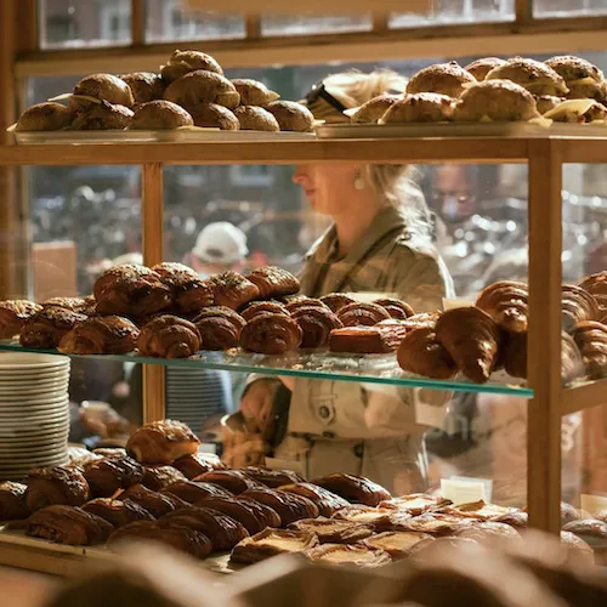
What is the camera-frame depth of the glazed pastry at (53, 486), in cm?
216.8
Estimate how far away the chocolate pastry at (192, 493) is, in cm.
212.9
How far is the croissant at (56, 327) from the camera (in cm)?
213.9
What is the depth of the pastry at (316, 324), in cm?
204.1
